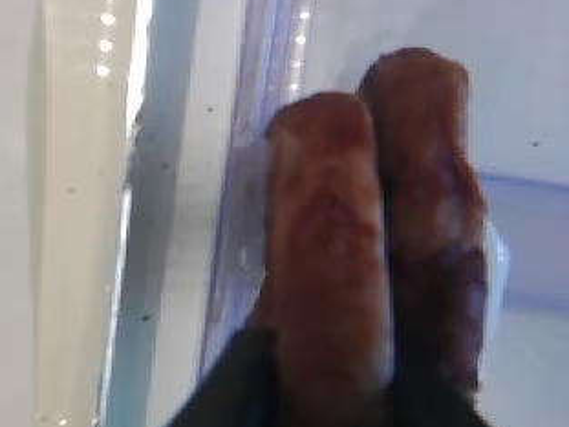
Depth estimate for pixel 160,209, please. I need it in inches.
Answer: The image puts pixel 160,209 at a depth of 8.6 inches.
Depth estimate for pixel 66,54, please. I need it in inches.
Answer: The image puts pixel 66,54 at a depth of 8.1 inches.
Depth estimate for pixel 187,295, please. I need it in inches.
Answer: The image puts pixel 187,295 at a depth of 8.8 inches.
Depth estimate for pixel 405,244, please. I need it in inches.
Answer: The image puts pixel 405,244 at a depth of 4.9 inches.
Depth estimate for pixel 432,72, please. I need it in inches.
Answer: The image puts pixel 432,72 at a depth of 5.7 inches.
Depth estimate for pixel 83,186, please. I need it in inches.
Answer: The image puts pixel 83,186 at a depth of 8.4 inches.
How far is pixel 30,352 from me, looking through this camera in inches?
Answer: Pixel 30,352 has a depth from the camera of 8.9 inches.
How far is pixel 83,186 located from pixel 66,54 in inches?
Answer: From pixel 83,186 to pixel 66,54 it is 1.2 inches.
